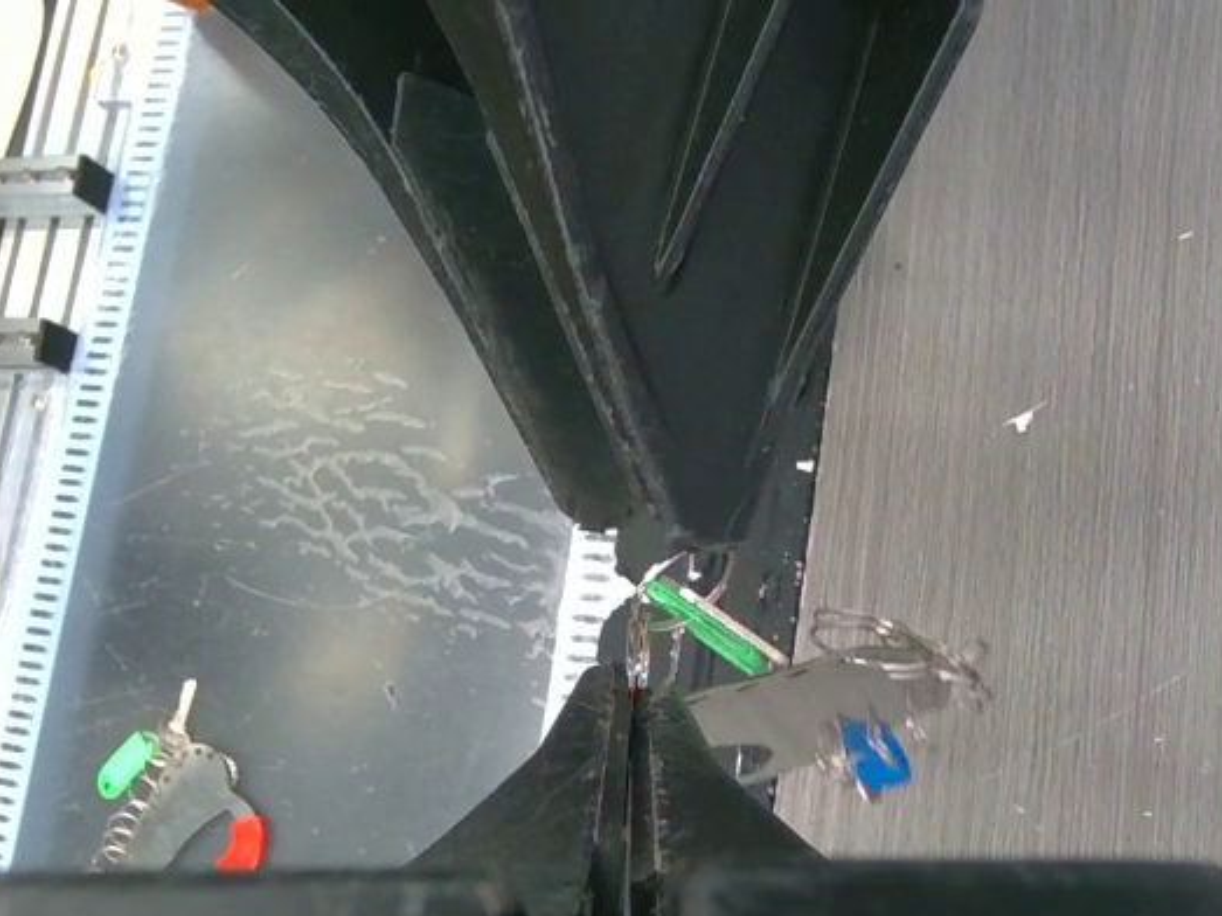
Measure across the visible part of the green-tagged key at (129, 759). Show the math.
Real size ≈ 4.8 cm
Opposite edges: (101, 793), (151, 734)
Size in the image = √((151 - 101)² + (793 - 734)²) = 77 px
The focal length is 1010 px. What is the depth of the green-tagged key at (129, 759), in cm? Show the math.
Depth = focal length × real size / size in the image = 1010 × 4.8 / 77 = 63.0 cm
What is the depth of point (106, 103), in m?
0.703
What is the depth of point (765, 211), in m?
0.128
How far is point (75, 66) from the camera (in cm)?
71.7
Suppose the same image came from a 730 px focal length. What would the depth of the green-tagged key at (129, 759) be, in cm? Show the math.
Depth = focal length × real size / size in the image = 730 × 4.8 / 77 = 45.5 cm
